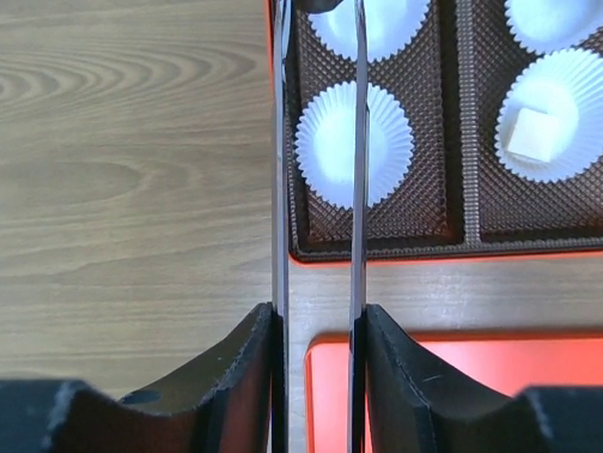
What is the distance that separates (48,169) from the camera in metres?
0.327

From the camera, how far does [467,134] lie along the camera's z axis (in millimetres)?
253

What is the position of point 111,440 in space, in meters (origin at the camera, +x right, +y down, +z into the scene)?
(-0.015, 0.017, 0.036)

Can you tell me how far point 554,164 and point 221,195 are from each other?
0.206m

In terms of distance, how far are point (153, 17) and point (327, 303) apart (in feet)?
0.711

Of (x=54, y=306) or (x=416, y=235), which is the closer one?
(x=416, y=235)

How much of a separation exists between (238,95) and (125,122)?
79 millimetres

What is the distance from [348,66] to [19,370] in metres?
0.323

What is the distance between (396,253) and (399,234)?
0.034 metres

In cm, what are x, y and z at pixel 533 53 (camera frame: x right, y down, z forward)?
(13.0, -9.7, 26.2)

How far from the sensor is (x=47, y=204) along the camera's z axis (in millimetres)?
331

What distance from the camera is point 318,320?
0.325 meters

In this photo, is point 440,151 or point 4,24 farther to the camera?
point 4,24

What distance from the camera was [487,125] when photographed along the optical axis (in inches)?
10.71

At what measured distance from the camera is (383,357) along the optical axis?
0.291ft

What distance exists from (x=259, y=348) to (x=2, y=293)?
1.077ft

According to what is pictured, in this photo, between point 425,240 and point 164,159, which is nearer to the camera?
point 425,240

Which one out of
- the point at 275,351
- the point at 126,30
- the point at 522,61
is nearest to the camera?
the point at 275,351

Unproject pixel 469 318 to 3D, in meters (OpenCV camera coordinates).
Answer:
(0.116, 0.063, 0.314)

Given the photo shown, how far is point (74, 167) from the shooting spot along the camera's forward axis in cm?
32.5

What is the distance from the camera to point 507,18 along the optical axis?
0.863ft

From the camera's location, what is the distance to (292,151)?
266mm

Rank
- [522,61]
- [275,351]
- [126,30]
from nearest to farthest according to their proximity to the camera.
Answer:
[275,351] → [522,61] → [126,30]
